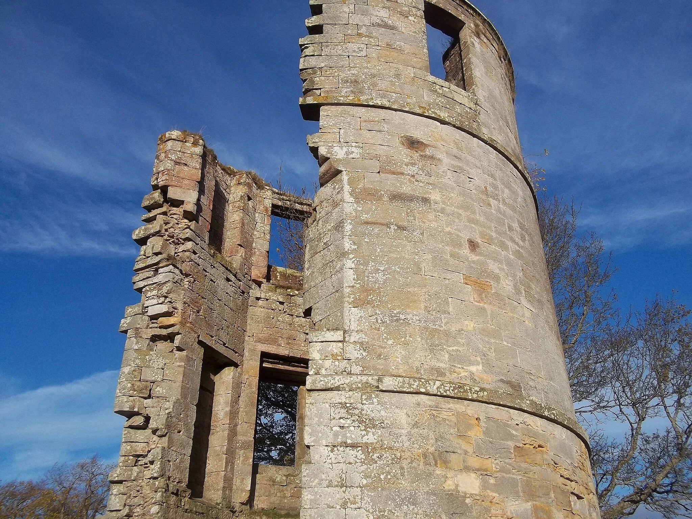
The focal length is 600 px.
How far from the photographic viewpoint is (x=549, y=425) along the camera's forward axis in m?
5.19

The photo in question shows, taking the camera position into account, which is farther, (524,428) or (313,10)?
(313,10)

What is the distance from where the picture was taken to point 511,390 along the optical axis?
4977 millimetres

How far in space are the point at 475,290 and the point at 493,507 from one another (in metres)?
1.77

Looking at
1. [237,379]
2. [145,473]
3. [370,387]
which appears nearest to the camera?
[370,387]

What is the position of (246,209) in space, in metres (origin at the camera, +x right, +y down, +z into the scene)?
(-1.53, -0.77, 9.31)

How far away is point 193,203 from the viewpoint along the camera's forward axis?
8.00 m

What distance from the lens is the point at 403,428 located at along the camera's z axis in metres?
4.39

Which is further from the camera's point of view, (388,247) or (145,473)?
(145,473)

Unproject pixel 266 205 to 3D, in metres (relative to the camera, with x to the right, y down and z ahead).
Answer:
(-1.29, -0.88, 9.75)

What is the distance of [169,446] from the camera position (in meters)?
6.55

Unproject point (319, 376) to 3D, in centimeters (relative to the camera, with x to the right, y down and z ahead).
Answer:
(-20, 88, 453)

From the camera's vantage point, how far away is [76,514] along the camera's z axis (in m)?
16.8

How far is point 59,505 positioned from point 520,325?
16657mm

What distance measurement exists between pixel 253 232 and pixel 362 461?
5.75 m

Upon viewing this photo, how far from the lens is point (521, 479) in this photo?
15.2 feet

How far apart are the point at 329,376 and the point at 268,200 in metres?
5.72

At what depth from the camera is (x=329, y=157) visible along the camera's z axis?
18.0ft

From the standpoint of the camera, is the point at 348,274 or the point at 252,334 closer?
the point at 348,274

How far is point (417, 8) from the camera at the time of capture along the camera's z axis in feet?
22.5

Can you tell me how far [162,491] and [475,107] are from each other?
207 inches

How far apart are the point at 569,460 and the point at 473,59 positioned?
183 inches

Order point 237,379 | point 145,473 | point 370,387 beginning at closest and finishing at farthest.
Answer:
1. point 370,387
2. point 145,473
3. point 237,379
